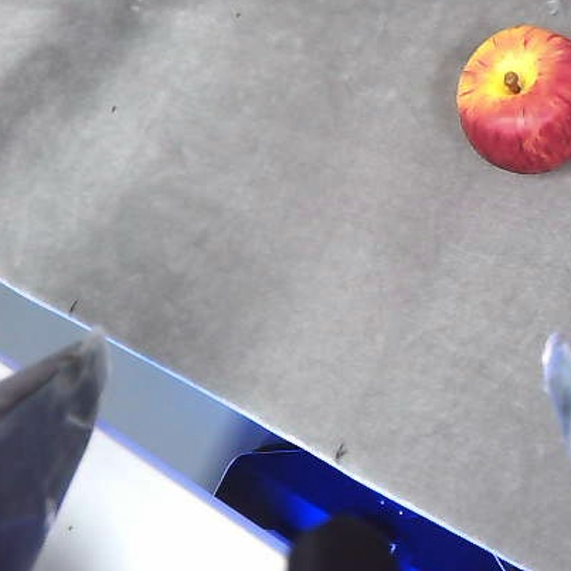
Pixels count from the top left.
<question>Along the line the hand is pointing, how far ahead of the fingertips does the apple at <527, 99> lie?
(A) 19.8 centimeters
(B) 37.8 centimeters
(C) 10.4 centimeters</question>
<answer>A</answer>
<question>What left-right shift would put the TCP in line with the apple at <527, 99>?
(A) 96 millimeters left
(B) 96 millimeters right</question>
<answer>B</answer>
